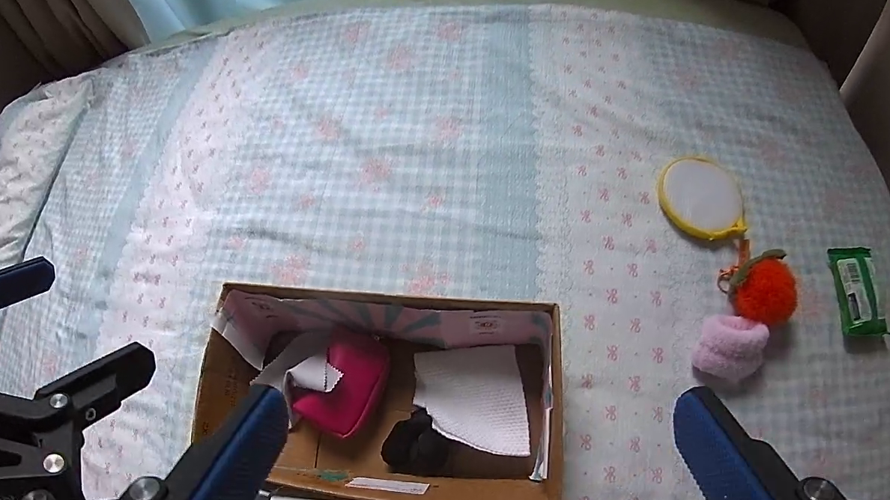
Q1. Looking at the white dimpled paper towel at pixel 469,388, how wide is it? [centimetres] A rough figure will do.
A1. 9 centimetres or so.

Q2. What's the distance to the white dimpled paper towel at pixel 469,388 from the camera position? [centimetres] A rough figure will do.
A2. Depth: 42 centimetres.

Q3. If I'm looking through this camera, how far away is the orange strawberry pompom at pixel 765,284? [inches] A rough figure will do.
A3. Somewhere near 15 inches.

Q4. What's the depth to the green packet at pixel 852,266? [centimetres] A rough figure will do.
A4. Its depth is about 41 centimetres.

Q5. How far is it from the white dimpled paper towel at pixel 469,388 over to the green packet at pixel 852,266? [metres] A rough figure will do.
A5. Estimated: 0.46 metres.

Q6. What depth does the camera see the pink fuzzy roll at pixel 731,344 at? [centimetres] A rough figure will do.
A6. About 38 centimetres.

